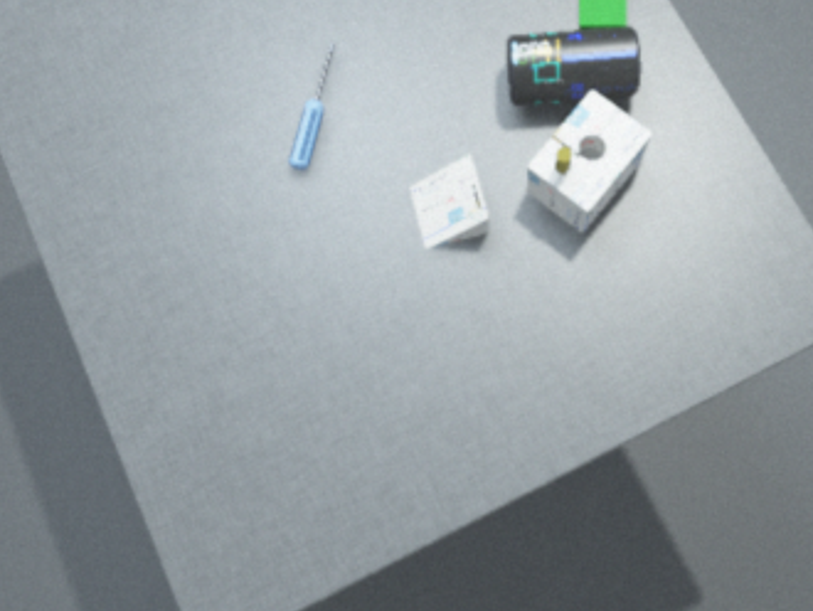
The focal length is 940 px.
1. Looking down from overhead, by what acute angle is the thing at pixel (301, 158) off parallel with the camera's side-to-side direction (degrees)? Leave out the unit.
77
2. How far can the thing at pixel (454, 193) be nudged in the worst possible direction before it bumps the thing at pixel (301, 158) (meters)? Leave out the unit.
0.099
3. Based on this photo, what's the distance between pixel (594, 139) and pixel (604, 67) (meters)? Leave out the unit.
0.069
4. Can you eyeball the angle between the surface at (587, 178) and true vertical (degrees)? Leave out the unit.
90
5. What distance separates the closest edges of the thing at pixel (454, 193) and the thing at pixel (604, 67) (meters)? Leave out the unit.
0.070
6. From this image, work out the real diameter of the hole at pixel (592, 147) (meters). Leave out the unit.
0.026
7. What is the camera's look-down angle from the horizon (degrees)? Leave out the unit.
76
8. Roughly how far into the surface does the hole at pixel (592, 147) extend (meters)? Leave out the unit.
0.033
